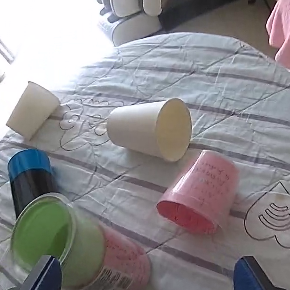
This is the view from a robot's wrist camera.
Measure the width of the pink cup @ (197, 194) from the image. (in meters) 0.056 m
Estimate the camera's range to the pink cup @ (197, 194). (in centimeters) 24.9 cm
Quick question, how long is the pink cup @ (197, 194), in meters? 0.083 m
